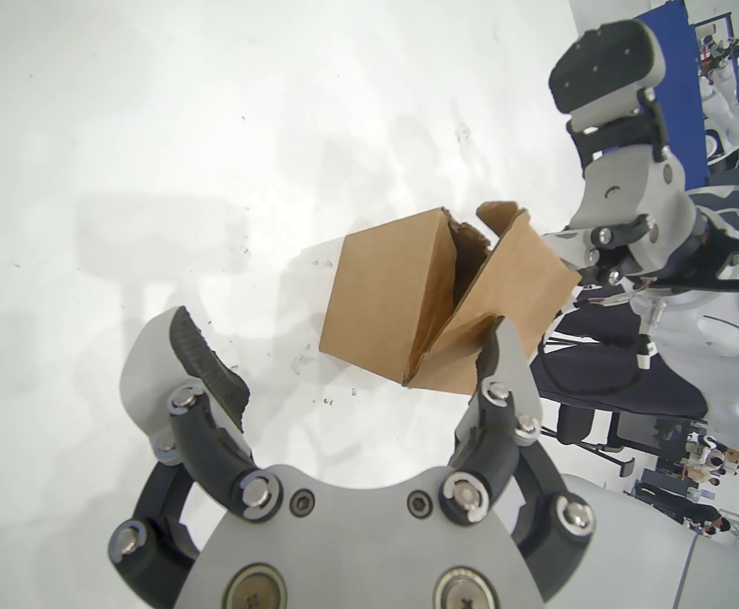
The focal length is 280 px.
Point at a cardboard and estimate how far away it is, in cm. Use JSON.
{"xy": [419, 290], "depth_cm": 11.9}
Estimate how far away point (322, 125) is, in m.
0.17
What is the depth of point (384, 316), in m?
0.13
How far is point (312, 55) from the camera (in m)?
0.16
